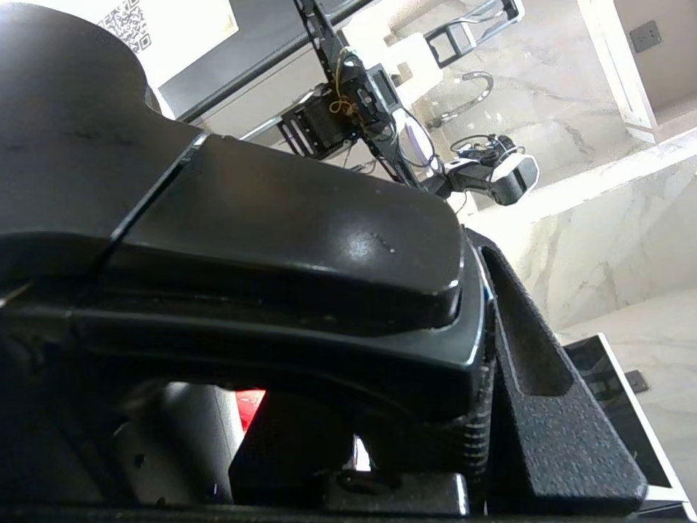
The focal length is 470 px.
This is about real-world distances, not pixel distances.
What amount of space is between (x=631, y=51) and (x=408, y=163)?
3.510ft

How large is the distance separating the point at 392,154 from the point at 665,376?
2.982ft

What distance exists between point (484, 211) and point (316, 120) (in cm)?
99.2

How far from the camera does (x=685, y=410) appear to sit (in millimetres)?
1048

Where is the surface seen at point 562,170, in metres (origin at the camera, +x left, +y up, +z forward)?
(-0.898, 0.381, 1.936)

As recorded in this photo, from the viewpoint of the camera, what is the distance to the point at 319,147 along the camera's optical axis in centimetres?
121.3

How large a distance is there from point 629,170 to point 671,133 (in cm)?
31.8

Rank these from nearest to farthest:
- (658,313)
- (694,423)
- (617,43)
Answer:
1. (694,423)
2. (658,313)
3. (617,43)

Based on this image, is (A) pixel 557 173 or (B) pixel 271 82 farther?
(A) pixel 557 173

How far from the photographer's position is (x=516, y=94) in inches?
74.36

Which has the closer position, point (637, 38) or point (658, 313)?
point (658, 313)

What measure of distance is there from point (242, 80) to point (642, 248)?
1387mm

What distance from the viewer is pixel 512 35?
1.823 m

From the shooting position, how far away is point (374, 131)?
46.66 inches

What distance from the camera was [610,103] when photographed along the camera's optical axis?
5.925 ft

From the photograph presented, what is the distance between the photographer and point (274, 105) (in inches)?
62.46

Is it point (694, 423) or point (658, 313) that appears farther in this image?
point (658, 313)

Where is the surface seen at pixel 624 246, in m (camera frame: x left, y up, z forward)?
(-0.877, 0.047, 1.448)

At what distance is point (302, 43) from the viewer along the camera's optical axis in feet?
4.933

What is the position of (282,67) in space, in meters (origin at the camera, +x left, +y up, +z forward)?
(0.211, 0.623, 1.542)

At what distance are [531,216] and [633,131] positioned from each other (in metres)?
0.648

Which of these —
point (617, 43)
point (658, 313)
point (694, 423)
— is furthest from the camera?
point (617, 43)

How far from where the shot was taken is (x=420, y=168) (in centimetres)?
133.9
